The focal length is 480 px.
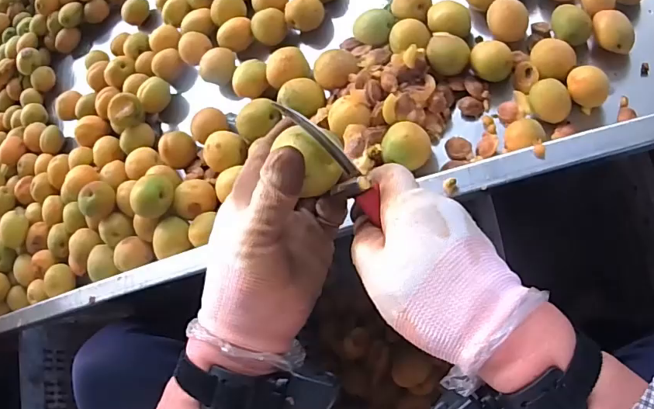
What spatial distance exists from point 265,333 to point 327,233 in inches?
3.38

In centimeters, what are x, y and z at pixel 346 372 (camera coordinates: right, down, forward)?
(3.0, 26.2, 71.8)

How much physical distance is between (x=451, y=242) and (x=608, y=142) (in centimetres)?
21.1

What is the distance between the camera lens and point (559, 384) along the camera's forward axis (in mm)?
210

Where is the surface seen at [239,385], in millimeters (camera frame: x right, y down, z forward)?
(-56, 114, 284)

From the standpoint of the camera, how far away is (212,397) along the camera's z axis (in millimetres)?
283

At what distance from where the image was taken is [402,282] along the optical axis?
0.245 meters

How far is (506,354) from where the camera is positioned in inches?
8.87

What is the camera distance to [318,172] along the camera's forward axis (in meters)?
0.288

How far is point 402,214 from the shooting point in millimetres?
258

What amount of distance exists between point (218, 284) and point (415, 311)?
124 millimetres

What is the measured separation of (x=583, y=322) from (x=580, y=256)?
108mm

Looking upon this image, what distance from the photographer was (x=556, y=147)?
36.2 cm

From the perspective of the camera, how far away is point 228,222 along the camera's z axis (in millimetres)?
302

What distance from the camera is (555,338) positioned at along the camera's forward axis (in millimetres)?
222

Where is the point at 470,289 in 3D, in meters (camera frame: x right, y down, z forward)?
(0.074, 0.043, 0.236)
